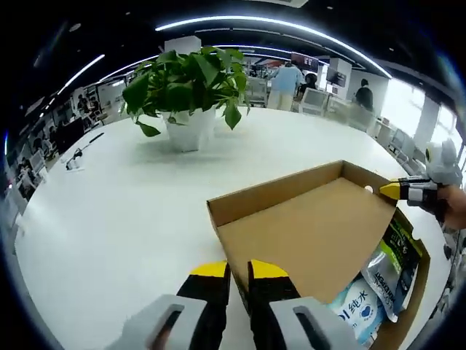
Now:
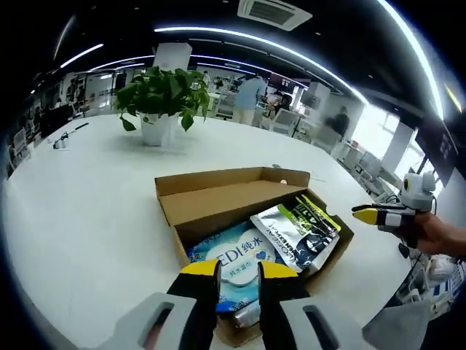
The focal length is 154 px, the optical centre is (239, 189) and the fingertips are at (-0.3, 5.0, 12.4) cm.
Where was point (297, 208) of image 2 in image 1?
[393, 239]
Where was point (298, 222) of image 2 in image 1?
[396, 257]
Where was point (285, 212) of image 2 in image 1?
[385, 248]
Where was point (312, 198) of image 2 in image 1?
[400, 221]
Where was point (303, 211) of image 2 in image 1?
[397, 242]
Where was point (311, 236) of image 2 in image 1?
[403, 272]
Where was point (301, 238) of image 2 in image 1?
[398, 277]
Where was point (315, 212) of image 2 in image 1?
[405, 239]
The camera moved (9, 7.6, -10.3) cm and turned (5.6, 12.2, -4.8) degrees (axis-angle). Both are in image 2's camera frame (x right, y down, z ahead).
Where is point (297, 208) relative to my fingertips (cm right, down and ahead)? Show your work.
In image 1: (393, 239)
Lens distortion: too large to triangulate
Depth by eye ≈ 28.0 cm
Right of the camera ≈ 11.1 cm
Down from the camera ≈ 3.7 cm
From the fingertips = (right, down, depth) - fingertips = (11.1, 3.7, 28.0) - (-0.3, 5.0, 12.4) = (11.4, -1.3, 15.6) cm
Between the fingers? no
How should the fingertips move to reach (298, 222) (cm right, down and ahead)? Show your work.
In image 1: (396, 257)
Lens distortion: too large to triangulate
Depth by eye ≈ 25.5 cm
Right of the camera ≈ 10.5 cm
Down from the camera ≈ 5.7 cm
From the fingertips = (right, down, depth) - fingertips = (10.5, 5.7, 25.5) - (-0.3, 5.0, 12.4) = (10.8, 0.7, 13.1) cm
Between the fingers? no
